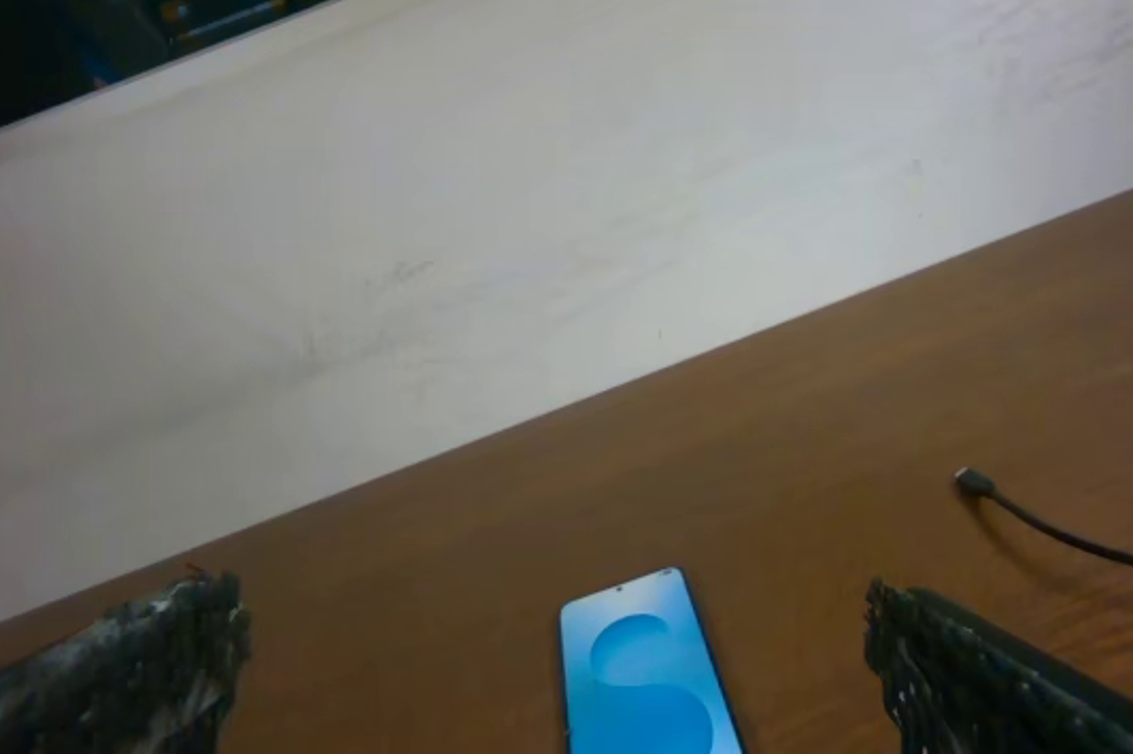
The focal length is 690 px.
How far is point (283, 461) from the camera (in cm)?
64.0
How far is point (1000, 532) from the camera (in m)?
0.340
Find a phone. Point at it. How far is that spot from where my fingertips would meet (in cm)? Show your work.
Where the fingertips would meet: at (564, 617), depth ≈ 9.5 cm
Phone: at (647, 708), depth ≈ 31.5 cm
Ahead = object depth - fingertip depth = 31.5 - 9.5 = 22.0 cm
Right of the fingertips ≈ 3.6 cm
Down from the fingertips ≈ 12.0 cm
Straight-line distance = √(ahead² + right² + down²) = √(22.0² + 3.6² + 12.0²) = 25.3 cm
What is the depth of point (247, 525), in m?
0.655
